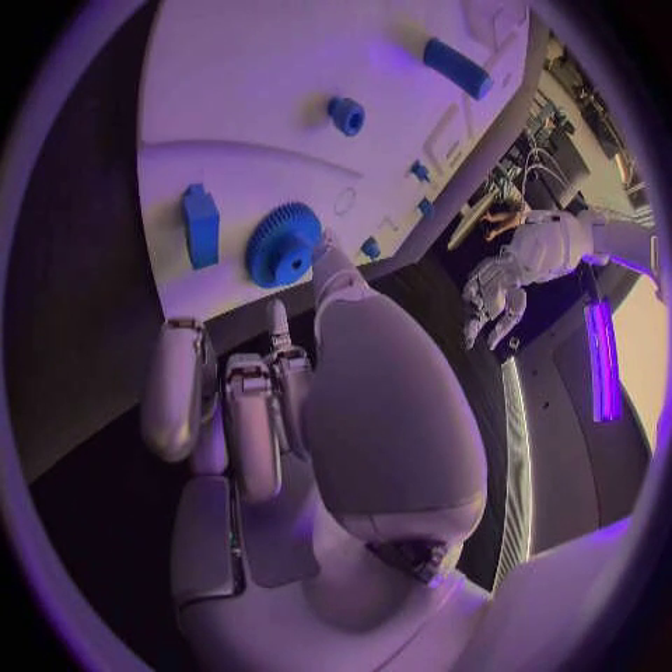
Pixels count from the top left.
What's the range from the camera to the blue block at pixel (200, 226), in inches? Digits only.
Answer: 2.2
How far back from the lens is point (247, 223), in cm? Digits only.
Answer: 9.8
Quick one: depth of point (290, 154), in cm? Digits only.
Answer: 8.1
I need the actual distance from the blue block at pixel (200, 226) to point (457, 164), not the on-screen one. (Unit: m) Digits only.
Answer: 0.351
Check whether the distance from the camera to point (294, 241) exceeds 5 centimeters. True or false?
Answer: True.
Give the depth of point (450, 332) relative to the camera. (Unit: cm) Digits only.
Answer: 142.5
